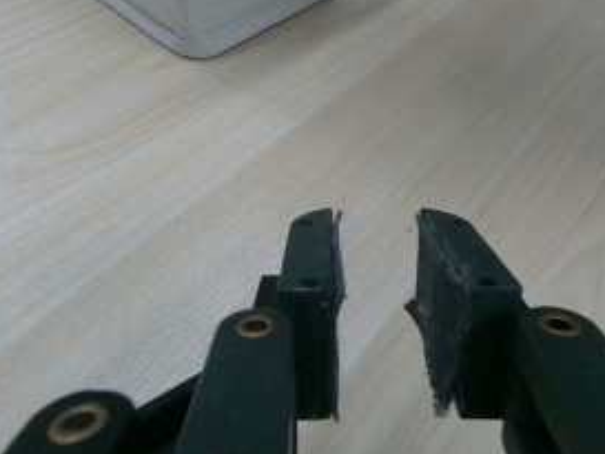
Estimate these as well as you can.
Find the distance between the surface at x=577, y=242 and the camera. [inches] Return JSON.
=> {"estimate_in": 7}
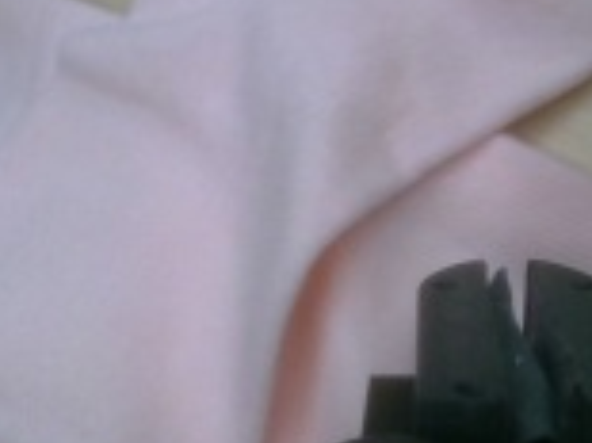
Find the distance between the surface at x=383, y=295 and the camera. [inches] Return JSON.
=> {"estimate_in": 5}
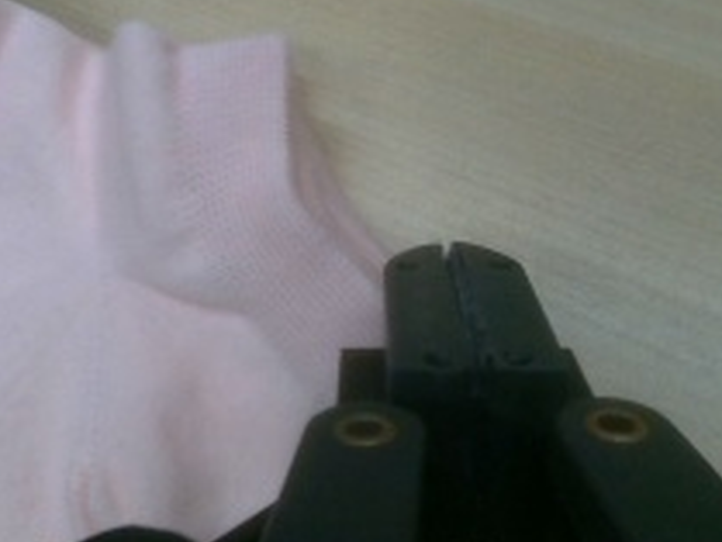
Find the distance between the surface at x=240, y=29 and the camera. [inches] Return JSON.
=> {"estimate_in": 6}
